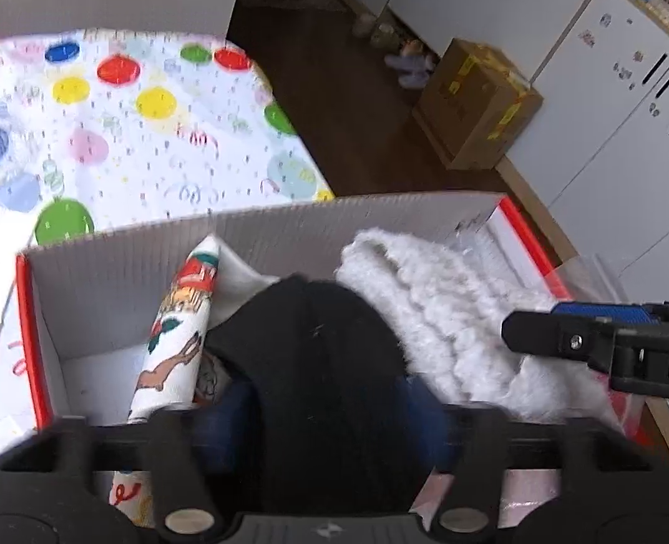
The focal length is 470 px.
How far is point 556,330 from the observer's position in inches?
6.03

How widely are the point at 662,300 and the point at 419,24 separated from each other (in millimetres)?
1656

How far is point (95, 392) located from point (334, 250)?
154 mm

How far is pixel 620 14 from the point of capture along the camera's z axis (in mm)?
1233

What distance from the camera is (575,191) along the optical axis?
1588mm

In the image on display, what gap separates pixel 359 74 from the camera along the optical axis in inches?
77.68

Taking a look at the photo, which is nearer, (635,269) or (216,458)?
(216,458)

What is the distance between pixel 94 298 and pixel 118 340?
4.8cm

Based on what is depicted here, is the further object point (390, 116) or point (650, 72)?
point (390, 116)

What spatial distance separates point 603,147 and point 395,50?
122.1 cm

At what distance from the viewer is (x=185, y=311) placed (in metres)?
0.16

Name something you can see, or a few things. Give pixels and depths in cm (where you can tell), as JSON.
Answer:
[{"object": "box", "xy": [269, 230], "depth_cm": 21.6}, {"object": "black cap", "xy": [325, 355]}]

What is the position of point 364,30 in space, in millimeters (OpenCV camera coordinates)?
(158, -1230, 2154)

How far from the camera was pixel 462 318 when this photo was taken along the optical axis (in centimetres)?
18.9

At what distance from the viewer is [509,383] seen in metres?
0.17

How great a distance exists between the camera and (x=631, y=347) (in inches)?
4.62

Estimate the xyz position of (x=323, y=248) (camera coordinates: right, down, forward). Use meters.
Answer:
(-0.006, -0.012, 0.249)

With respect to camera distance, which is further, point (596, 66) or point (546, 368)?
point (596, 66)
